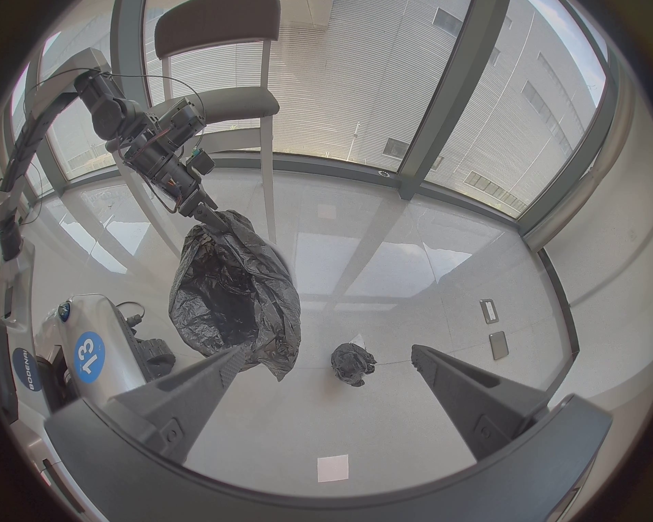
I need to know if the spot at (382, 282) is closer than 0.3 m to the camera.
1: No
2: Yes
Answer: 1
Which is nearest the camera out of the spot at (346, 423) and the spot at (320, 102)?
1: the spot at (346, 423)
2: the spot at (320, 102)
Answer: 1
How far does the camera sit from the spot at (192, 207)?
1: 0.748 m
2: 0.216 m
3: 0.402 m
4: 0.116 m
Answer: 2
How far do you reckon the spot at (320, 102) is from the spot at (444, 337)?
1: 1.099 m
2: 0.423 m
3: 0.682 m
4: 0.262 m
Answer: 1
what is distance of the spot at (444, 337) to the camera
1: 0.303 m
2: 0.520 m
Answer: 2
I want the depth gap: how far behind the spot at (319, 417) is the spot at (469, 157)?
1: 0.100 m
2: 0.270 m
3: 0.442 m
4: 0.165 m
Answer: 3
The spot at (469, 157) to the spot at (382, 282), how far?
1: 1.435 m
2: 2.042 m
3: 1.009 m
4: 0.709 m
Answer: 3
